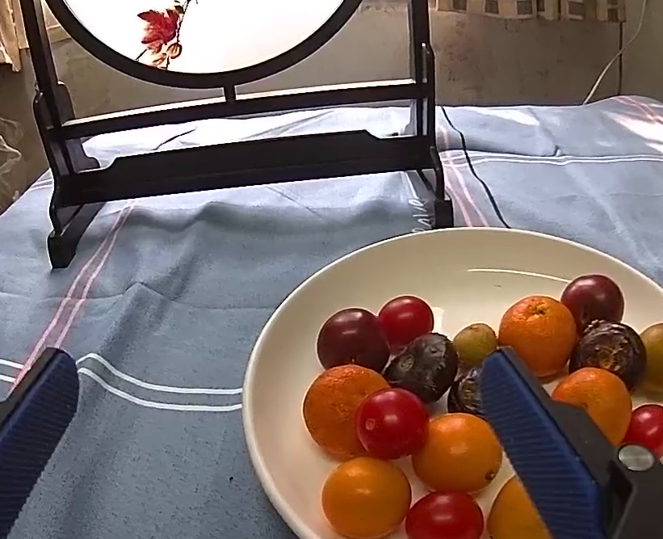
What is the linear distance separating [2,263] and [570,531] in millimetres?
462

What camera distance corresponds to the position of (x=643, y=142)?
0.528 m

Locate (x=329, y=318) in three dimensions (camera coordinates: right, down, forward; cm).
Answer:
(-0.1, 2.6, 26.7)

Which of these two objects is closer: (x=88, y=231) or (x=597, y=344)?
(x=597, y=344)

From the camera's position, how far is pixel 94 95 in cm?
107.4

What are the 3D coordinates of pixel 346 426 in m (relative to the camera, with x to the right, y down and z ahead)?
(0.008, 0.068, 0.210)

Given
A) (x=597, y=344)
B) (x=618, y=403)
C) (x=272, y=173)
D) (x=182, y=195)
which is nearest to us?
(x=618, y=403)

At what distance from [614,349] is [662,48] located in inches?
46.78

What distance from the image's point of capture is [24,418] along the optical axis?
0.079 m

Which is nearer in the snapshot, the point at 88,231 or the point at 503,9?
the point at 88,231

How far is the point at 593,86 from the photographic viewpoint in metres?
1.033

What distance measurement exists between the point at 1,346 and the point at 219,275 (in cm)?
17.5

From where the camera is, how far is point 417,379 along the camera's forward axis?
231 millimetres

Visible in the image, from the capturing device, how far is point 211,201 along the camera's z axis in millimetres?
458

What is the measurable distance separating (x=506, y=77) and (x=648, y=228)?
80.9 cm

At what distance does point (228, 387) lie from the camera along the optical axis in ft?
0.912

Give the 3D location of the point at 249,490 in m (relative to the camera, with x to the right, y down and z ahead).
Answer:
(-0.036, 0.106, 0.218)

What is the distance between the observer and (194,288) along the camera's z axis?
35.6 cm

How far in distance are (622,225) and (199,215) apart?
38.5cm

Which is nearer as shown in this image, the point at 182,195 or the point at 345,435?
the point at 345,435

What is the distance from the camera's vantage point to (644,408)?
20.1cm

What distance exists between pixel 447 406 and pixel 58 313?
280 millimetres

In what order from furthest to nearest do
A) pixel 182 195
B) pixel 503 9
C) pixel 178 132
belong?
pixel 503 9
pixel 178 132
pixel 182 195
